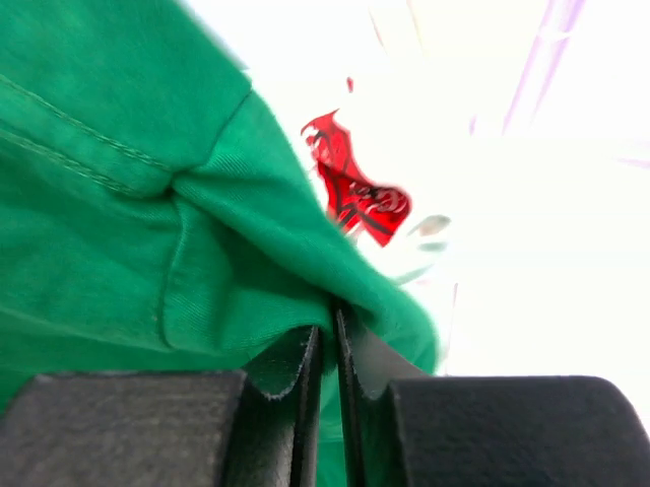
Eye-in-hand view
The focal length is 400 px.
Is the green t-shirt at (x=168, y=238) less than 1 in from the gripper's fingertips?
No.
